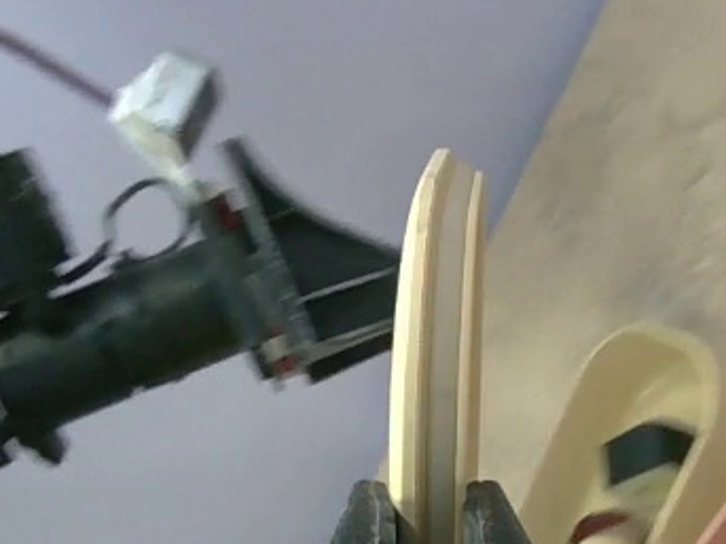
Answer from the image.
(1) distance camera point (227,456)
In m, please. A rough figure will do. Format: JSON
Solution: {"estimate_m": 0.71}
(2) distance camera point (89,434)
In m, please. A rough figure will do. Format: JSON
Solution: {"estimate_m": 0.68}
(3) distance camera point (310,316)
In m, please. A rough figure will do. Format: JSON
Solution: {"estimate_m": 0.39}
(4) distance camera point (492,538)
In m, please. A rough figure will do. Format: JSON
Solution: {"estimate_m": 0.11}
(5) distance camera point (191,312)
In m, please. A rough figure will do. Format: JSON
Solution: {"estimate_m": 0.40}
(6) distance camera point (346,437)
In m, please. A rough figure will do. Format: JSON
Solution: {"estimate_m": 0.73}
